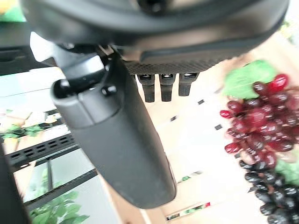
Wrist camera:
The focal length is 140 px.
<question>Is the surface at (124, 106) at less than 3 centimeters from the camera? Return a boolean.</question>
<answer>false</answer>
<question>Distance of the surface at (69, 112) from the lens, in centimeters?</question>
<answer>5.4 centimeters</answer>
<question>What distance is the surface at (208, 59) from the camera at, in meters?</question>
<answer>0.063 meters</answer>
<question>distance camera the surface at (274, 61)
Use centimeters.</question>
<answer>19.4 centimeters</answer>
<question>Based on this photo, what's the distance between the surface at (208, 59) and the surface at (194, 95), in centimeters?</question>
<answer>24.2 centimeters</answer>
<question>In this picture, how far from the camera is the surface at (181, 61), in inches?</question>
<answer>2.6 inches</answer>
